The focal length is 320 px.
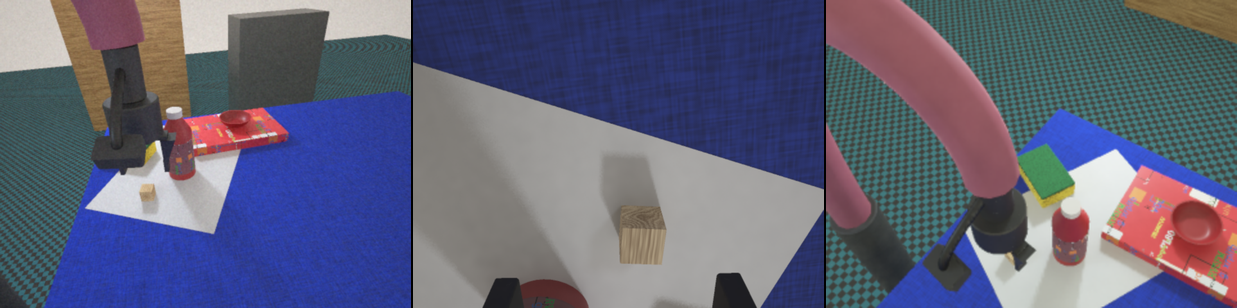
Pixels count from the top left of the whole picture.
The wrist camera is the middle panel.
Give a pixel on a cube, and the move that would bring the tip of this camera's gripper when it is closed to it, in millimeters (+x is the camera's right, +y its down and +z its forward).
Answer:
(642,235), offset (13, -4, 66)

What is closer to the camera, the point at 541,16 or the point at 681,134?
the point at 541,16

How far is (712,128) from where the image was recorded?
0.18 metres

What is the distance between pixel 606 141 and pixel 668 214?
2.47 inches

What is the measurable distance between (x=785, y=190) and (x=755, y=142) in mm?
38

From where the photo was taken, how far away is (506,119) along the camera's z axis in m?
0.17

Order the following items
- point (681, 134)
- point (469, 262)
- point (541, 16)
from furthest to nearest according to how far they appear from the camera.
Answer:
point (469, 262) → point (681, 134) → point (541, 16)

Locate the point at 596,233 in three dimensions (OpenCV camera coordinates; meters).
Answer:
(-0.014, 0.051, 0.203)

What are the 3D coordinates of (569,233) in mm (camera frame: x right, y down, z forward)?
(-31, 51, 202)

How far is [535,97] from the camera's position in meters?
0.17

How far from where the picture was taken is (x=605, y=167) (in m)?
0.19

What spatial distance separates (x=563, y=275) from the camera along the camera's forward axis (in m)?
0.21

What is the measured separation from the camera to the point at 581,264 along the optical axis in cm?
21.2

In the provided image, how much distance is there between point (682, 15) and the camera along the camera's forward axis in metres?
0.16

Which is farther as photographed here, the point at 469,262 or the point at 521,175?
the point at 469,262

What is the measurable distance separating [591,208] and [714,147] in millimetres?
82

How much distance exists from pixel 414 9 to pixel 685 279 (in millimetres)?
223

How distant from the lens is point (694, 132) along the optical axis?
180mm
